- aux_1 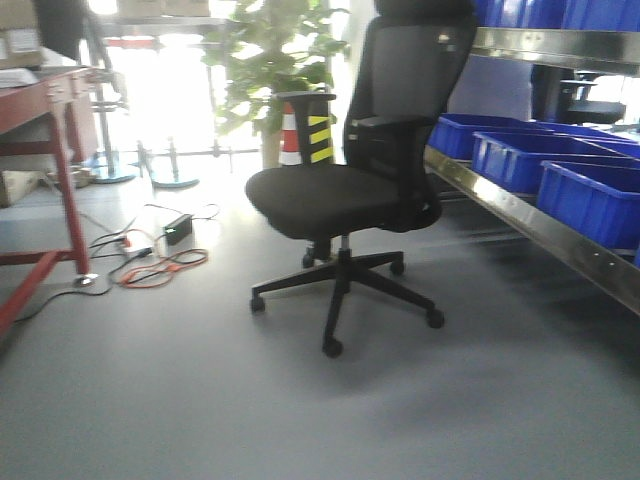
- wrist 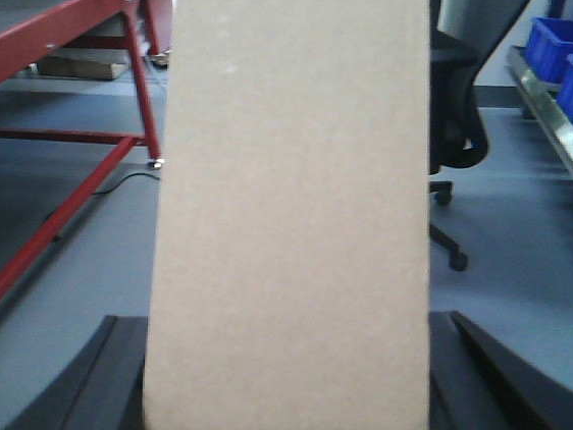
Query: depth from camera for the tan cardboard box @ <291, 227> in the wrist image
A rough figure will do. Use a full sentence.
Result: The picture puts the tan cardboard box @ <291, 227> in the wrist image at a depth of 8cm.
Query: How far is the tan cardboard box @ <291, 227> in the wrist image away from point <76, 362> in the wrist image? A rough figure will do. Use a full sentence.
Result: Measured point to point, the tan cardboard box @ <291, 227> in the wrist image and point <76, 362> in the wrist image are 4cm apart.
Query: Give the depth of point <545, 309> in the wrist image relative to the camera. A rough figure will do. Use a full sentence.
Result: The distance between the lens and point <545, 309> in the wrist image is 149cm.
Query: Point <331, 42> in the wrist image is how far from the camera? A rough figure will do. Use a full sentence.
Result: The depth of point <331, 42> in the wrist image is 9cm.
